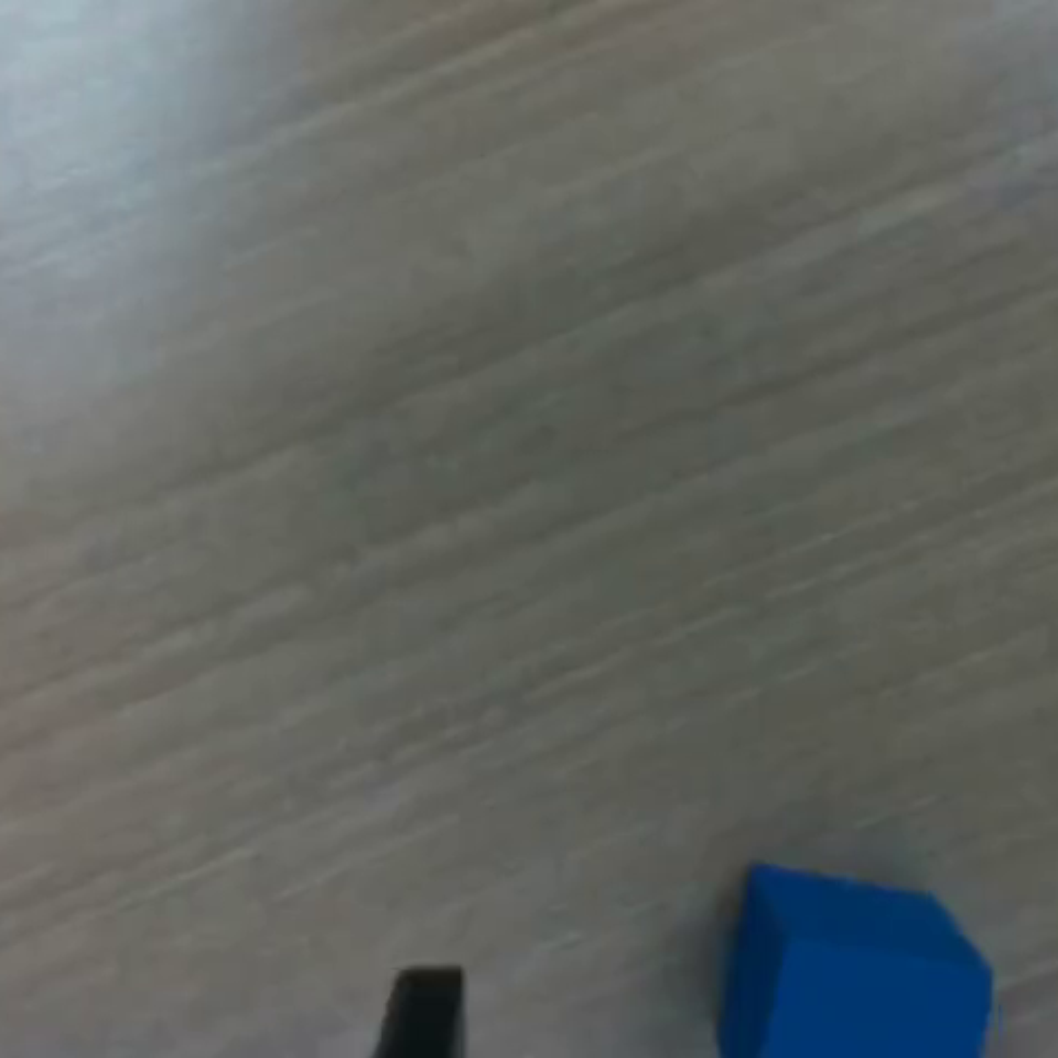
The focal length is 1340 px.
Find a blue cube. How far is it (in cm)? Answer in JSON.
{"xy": [847, 968], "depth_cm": 16.0}
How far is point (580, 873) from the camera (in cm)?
18.3
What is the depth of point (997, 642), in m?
0.180
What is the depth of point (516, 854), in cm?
18.3
